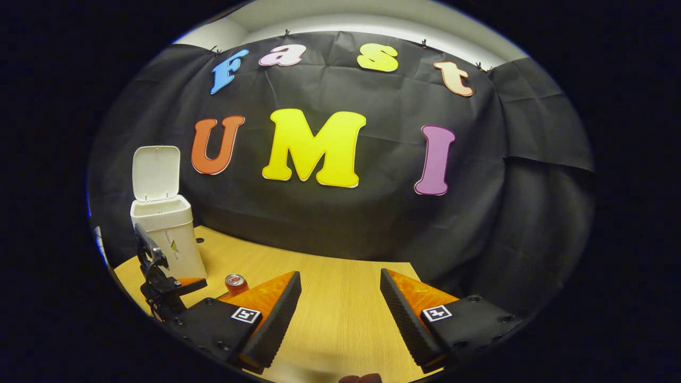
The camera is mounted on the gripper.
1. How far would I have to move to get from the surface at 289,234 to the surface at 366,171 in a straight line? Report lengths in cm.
approximately 40.4 cm
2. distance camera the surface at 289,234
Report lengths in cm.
approximately 64.1 cm
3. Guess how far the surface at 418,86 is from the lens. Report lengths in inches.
approximately 21.1 in
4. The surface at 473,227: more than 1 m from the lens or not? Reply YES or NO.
NO
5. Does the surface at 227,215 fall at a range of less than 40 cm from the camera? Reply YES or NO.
NO
